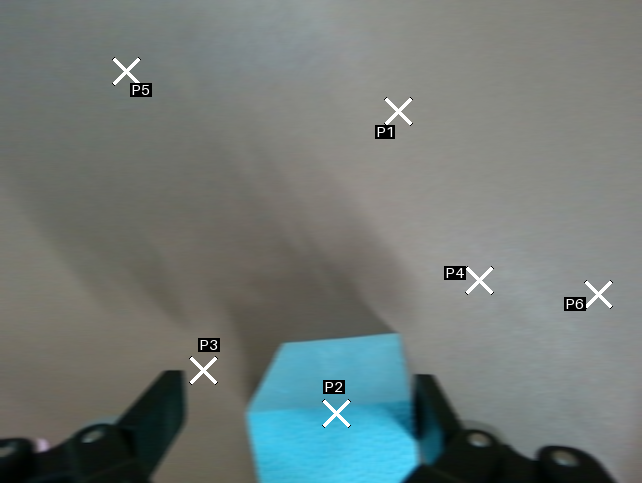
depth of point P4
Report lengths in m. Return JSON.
{"result_m": 0.183}
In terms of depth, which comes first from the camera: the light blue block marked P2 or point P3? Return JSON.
{"result": "light blue block marked P2"}
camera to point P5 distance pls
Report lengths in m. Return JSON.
{"result_m": 0.183}
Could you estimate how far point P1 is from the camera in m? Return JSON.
{"result_m": 0.175}
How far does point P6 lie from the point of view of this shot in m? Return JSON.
{"result_m": 0.179}
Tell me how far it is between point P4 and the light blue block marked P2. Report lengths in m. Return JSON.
{"result_m": 0.095}
